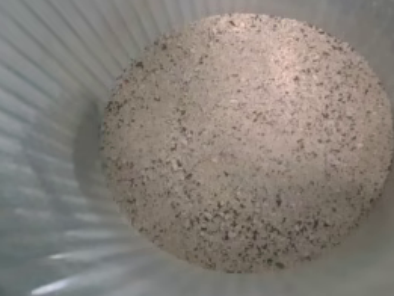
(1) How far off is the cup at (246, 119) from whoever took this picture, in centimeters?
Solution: ~16 centimeters.
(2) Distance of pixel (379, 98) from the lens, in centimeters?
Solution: ~15 centimeters.
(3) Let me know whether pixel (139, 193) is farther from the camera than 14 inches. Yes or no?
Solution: No.
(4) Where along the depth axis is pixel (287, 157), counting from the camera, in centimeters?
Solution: ~15 centimeters.
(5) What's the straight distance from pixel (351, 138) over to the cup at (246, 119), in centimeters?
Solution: ~3 centimeters.
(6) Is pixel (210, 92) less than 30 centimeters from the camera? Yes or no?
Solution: Yes.
